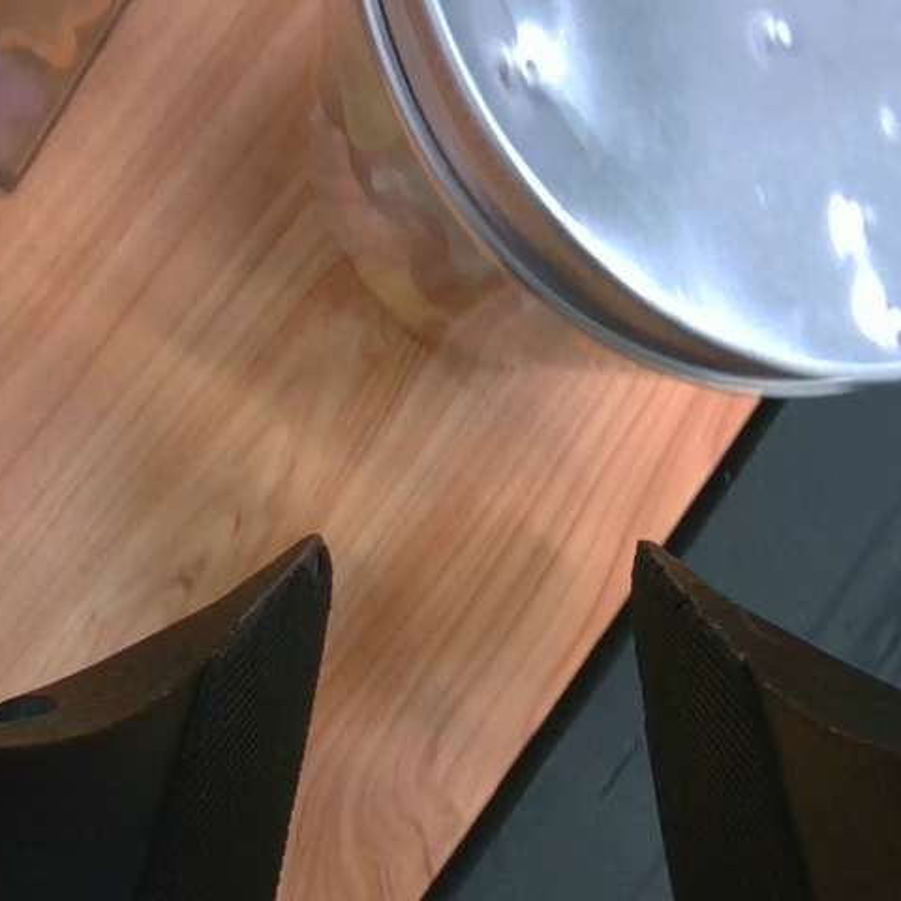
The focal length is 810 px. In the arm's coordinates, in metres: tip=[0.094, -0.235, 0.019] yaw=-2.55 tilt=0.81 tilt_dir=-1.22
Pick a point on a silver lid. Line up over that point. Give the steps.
Silver lid: at (811, 188)
Spot straight below the gripper: (455, 537)
Gap right in the picture: about 0.010 m
Gap up in the picture: about 0.049 m
Picture right, in the arm's axes = (cos(yaw), sin(yaw)) = (cos(-2.55), sin(-2.55)) = (-0.830, -0.558)
Picture up, in the arm's axes = (-sin(yaw), cos(yaw)) = (0.558, -0.830)
Move = gap right * picture right + gap up * picture up = 0.010 * (-0.830, -0.558) + 0.049 * (0.558, -0.830) = (0.019, -0.046) m
New position = tip + move = (0.094, -0.235) + (0.019, -0.046) = (0.113, -0.281) m
Distance to move = sqrt(0.019^2 + (-0.046)^2) = 0.050 m
Lined up before moving (within 0.02 m)? 0.050 >= 0.02, so no
